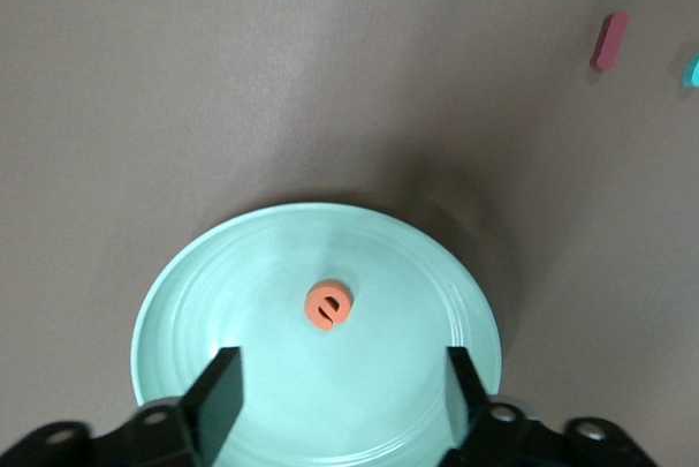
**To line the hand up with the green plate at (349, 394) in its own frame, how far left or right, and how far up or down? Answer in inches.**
0.1 inches left, then 2.5 inches down.

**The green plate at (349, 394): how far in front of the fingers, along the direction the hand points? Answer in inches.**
3.6 inches forward.

